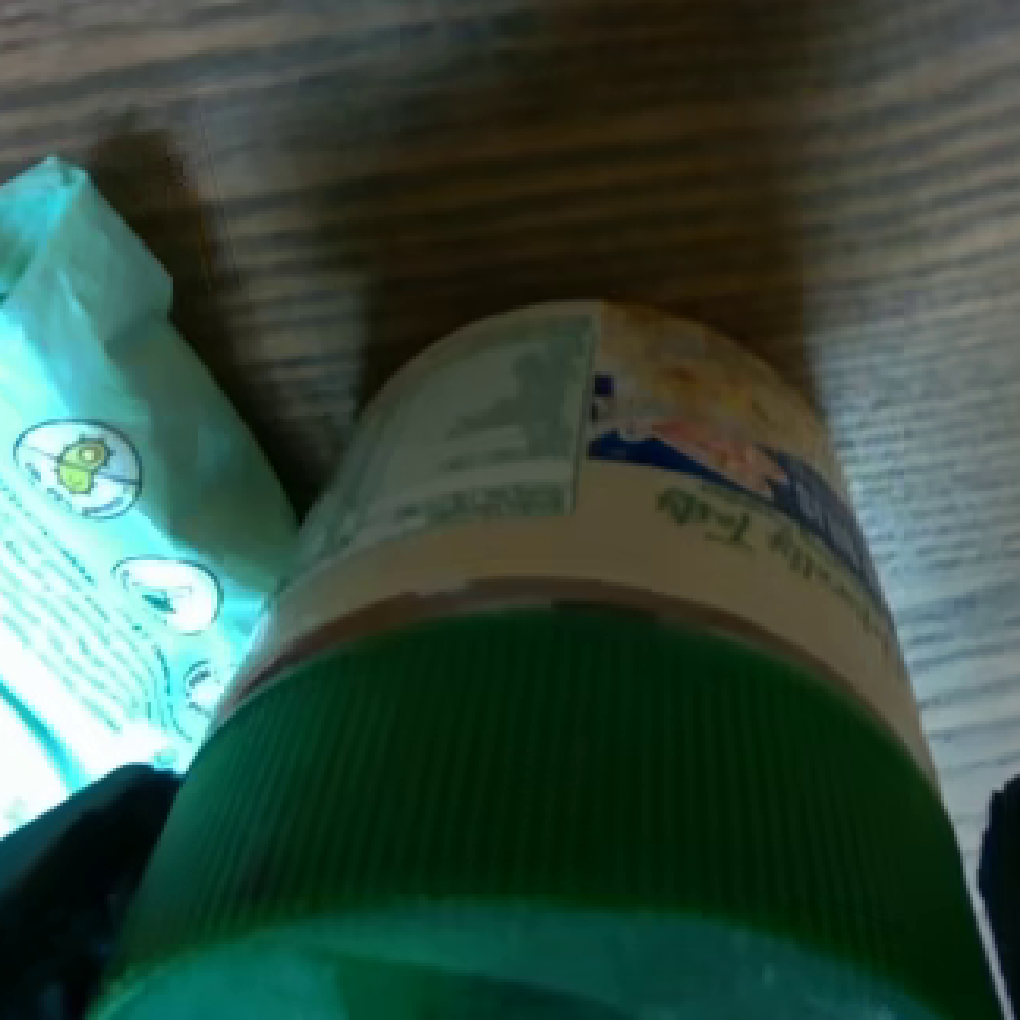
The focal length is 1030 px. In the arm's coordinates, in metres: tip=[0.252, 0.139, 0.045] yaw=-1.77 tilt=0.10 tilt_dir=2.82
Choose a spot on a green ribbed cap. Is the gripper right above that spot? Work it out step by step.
Green ribbed cap: pixel (543, 813)
Going straight down, the gripper lands at: (599, 505)
Gap right in the image ≈ -0.002 m
Gap up in the image ≈ 0.029 m, ignoring height (the point only appears below the landing spot because of the viewpoint)
Image right, in the arm's axes = (cos(yaw), sin(yaw)) = (cos(-1.77), sin(-1.77)) = (-0.198, -0.980)
Image up, in the arm's axes = (-sin(yaw), cos(yaw)) = (0.980, -0.198)
Move = gap right × image right + gap up × image up = -0.002 × (-0.198, -0.980) + 0.029 × (0.980, -0.198) = (0.029, -0.004) m
Goal = tip + move = (0.252, 0.139) + (0.029, -0.004) = (0.281, 0.135) m
Distance to move = √(0.029² + (-0.004)²) = 0.029 m
Lined up (within 0.02 m)? 0.029 ≥ 0.02, so no
